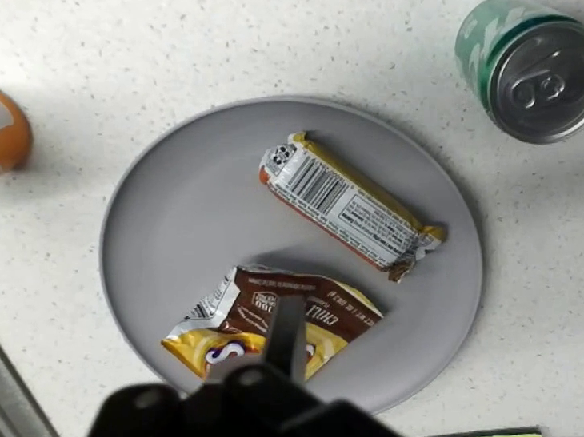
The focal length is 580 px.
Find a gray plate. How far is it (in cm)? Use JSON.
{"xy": [196, 218], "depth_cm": 39.9}
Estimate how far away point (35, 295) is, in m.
0.43
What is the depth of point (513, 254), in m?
0.42
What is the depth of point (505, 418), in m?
0.49
